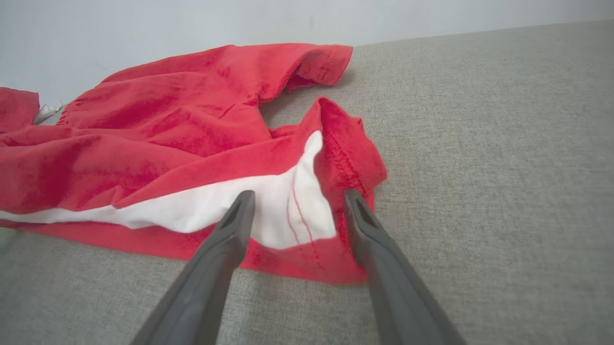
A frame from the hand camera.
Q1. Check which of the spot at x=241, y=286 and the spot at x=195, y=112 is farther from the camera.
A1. spot at x=195, y=112

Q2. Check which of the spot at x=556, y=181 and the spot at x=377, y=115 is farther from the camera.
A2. spot at x=377, y=115

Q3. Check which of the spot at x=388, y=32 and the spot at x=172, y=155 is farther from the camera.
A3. spot at x=388, y=32

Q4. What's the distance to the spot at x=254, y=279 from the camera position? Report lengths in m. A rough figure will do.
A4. 0.12

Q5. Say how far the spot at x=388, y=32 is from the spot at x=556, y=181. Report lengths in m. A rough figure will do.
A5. 0.41

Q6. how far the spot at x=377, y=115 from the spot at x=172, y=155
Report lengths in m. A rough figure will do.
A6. 0.14

